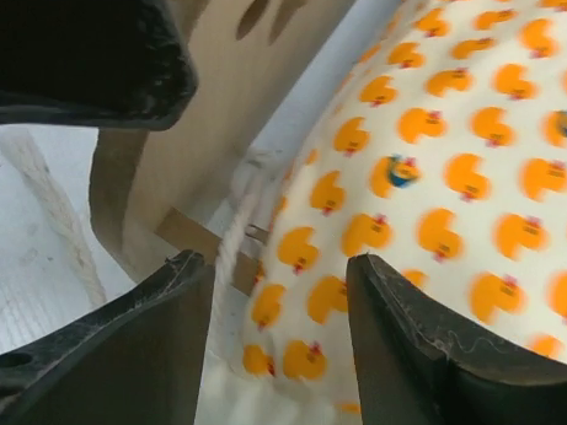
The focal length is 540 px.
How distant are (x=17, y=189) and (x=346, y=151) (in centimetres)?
21.6

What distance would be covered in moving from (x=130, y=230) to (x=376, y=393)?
0.089 meters

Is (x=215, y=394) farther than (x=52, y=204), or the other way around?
(x=52, y=204)

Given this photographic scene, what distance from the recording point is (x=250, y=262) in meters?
0.197

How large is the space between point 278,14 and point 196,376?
11.0 cm

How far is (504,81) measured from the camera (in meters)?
0.187

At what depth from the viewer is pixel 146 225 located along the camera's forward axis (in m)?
0.180

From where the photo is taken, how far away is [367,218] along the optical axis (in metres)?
0.170

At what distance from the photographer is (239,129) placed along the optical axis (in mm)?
222

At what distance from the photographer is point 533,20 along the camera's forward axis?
196 mm

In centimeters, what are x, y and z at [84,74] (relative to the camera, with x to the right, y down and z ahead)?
(-2.9, -2.0, 7.7)

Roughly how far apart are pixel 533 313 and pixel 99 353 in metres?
0.129

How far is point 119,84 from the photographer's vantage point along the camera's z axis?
82 mm

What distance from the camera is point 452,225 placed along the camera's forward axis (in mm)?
168

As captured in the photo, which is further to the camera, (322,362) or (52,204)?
(52,204)

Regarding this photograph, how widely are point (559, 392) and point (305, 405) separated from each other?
0.142 metres

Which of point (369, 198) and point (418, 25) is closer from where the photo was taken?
point (369, 198)

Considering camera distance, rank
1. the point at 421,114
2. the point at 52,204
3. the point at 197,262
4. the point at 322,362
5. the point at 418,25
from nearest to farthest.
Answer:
the point at 197,262 → the point at 322,362 → the point at 421,114 → the point at 418,25 → the point at 52,204

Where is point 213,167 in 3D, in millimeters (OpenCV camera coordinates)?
(-29, -19, 221)

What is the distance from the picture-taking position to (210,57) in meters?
0.130

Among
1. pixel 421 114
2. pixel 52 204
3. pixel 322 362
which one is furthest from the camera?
pixel 52 204

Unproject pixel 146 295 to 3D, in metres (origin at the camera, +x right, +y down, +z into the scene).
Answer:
(-0.027, 0.016, 0.107)

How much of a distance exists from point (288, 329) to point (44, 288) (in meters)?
0.187
